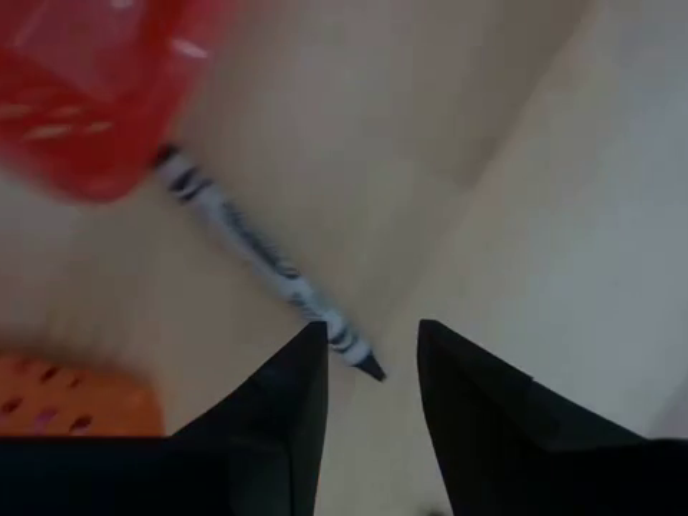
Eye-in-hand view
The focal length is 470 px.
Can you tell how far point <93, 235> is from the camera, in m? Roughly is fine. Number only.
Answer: 0.12
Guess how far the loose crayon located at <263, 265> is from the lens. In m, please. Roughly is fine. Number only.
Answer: 0.13
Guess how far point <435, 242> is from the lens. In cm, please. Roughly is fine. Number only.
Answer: 14
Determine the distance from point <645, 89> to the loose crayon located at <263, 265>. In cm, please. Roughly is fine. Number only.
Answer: 13
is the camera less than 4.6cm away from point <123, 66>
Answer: No
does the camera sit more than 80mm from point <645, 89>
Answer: Yes
